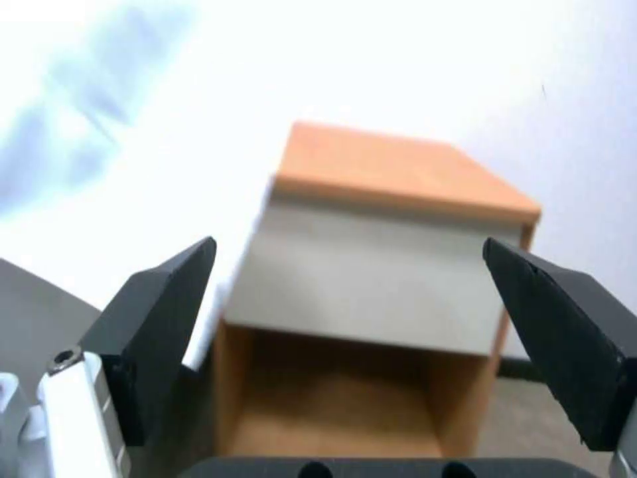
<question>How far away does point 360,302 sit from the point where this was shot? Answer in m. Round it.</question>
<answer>0.41 metres</answer>
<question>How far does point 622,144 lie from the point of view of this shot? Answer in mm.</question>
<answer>667 millimetres</answer>
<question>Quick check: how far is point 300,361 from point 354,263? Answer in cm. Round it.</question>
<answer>36 centimetres</answer>
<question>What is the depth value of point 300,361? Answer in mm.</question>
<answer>697 millimetres</answer>
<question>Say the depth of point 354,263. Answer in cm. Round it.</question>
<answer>39 centimetres</answer>
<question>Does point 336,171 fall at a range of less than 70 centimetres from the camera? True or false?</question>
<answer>True</answer>
